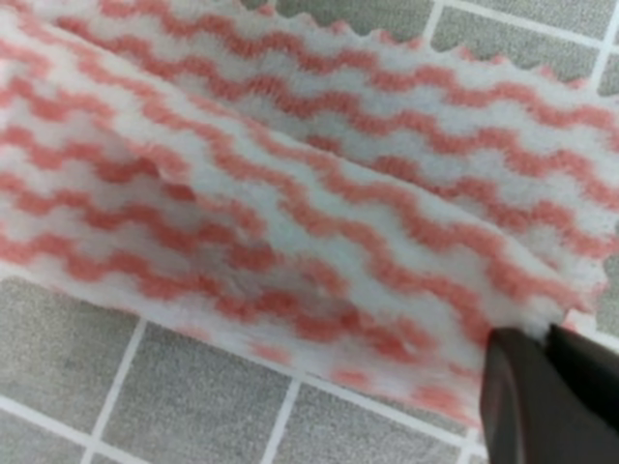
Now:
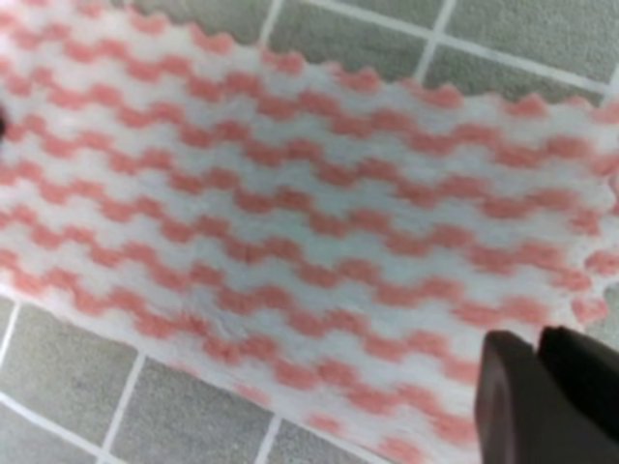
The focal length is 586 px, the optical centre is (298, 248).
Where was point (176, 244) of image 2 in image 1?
[182, 203]
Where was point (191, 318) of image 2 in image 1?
[201, 278]
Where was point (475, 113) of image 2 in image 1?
[484, 65]
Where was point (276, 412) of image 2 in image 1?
[295, 374]
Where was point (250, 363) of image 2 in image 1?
[268, 320]
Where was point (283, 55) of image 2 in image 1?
[294, 16]
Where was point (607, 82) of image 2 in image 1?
[601, 39]
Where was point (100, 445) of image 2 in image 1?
[89, 432]
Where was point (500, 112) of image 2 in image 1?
[508, 64]
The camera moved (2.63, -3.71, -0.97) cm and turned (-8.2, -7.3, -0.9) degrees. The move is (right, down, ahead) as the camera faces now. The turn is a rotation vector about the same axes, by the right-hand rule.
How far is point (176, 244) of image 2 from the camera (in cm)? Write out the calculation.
Match in image 1: (182, 203)
Lens distortion: small
Without the rotation = (182, 203) rotated by (8.2, 7.3, 0.9) degrees = (258, 117)
Shift in y = 117 − 244 = -127 px
Pixels from centre = 117 − 248 = -131 px
Depth = (focal length × move down − pixels from centre × move ahead) / shift = (586 × (-3.71) − (-131) × (-0.97)) / (-127) = (-2174.06 − 127.07) / (-127) = -2301.13 / (-127) = 18.1 cm
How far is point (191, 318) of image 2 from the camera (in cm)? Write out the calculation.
Match in image 1: (201, 278)
Lens distortion: small
Without the rotation = (201, 278) rotated by (8.2, 7.3, 0.9) degrees = (277, 193)
Shift in y = 193 − 318 = -125 px
Pixels from centre = 193 − 248 = -55 px
Depth = (focal length × move down − pixels from centre × move ahead) / shift = (586 × (-3.71) − (-55) × (-0.97)) / (-125) = (-2174.06 − 53.35) / (-125) = -2227.41 / (-125) = 17.8 cm
